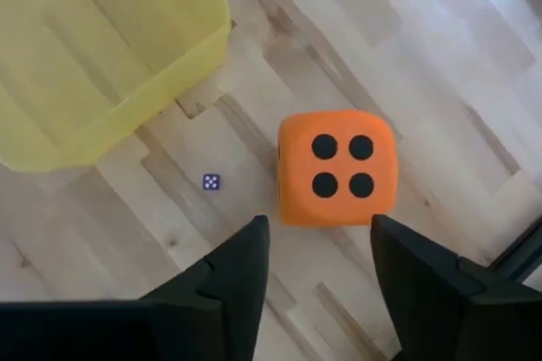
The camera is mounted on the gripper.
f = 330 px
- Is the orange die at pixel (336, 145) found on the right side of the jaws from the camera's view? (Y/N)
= Y
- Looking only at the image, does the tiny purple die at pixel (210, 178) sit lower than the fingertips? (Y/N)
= N
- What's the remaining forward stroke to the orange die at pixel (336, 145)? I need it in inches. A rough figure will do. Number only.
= 5
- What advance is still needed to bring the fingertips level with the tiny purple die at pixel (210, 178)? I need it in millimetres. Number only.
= 167
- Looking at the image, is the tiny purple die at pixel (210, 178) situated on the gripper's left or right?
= left
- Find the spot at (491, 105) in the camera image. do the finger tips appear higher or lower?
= lower
